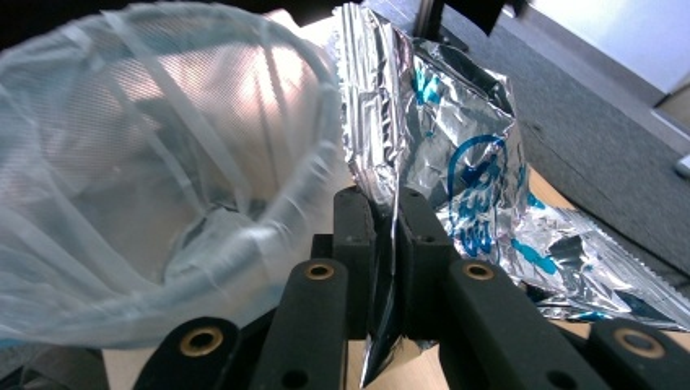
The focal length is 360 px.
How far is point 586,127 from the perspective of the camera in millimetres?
1377

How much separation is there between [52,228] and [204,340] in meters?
0.261

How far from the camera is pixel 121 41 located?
265 mm

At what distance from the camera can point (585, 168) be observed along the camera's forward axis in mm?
1269

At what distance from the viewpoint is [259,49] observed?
0.920 ft

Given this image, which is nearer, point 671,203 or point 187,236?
point 187,236

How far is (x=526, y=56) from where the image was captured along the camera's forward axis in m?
1.613

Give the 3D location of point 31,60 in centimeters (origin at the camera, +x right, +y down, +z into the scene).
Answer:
(-21.0, -9.0, 23.6)

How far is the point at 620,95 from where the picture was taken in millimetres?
1483

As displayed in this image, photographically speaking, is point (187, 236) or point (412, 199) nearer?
point (412, 199)

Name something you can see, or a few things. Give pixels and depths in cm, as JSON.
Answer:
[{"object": "crumpled silver foil wrapper", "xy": [440, 138], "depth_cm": 12.3}]

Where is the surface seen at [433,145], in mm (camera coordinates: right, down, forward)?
(31, -17, 122)

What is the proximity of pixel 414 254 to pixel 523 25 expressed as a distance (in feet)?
6.815

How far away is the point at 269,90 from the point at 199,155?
0.118 m

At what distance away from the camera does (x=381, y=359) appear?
8.4 centimetres

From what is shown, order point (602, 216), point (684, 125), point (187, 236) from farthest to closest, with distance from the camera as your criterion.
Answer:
point (684, 125), point (602, 216), point (187, 236)

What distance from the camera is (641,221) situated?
1.152 metres
